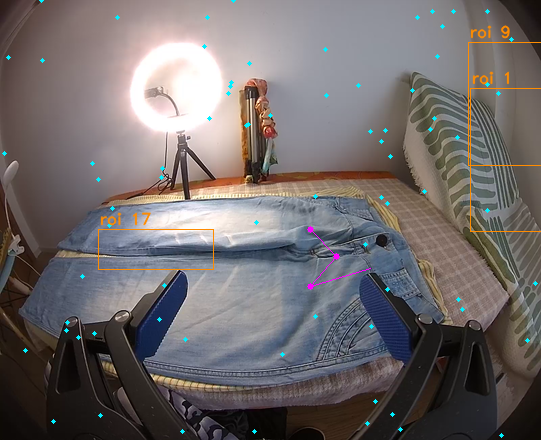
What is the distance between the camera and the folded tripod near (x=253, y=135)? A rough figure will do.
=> around 62cm
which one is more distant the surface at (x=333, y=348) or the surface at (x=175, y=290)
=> the surface at (x=333, y=348)
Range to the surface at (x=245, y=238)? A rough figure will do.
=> around 40cm
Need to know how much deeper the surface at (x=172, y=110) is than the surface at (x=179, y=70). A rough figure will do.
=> around 8cm
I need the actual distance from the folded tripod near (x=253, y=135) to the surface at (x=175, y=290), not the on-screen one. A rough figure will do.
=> around 60cm
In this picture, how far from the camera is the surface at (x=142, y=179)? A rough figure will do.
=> around 71cm
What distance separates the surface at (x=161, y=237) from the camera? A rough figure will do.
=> around 42cm
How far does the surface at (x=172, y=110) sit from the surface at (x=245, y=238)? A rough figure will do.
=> around 53cm
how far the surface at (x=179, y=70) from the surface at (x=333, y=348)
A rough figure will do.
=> around 79cm
